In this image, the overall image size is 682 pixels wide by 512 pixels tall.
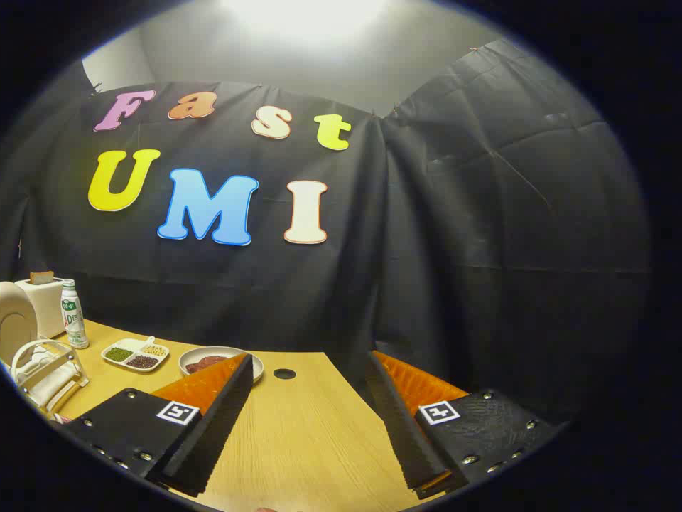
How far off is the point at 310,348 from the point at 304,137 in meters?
1.076

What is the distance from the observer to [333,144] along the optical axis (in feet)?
3.445

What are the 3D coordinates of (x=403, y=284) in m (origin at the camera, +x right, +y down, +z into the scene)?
(0.234, 0.120, 0.842)

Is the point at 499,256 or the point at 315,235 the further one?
the point at 315,235

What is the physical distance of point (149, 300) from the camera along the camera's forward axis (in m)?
0.601

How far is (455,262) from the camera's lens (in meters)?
0.688

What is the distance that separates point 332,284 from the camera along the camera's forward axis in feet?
2.905

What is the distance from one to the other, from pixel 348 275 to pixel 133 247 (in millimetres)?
850

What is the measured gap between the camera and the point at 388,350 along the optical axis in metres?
0.811

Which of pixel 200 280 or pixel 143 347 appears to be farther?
pixel 200 280

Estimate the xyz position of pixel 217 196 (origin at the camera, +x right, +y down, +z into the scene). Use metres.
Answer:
(-0.461, -0.265, 0.765)

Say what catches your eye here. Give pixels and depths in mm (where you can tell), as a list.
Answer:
- toaster [42,304]
- divided tray [136,354]: 329 mm
- dish rack [44,373]
- plate [9,318]
- shallow bowl [219,360]
- bottle [74,313]

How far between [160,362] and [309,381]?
0.348m

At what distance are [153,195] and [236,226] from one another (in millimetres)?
375

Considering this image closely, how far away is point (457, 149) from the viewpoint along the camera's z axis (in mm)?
731

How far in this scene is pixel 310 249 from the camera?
89.9 cm

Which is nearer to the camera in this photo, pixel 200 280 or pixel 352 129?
pixel 200 280

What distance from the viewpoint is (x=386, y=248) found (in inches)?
38.03
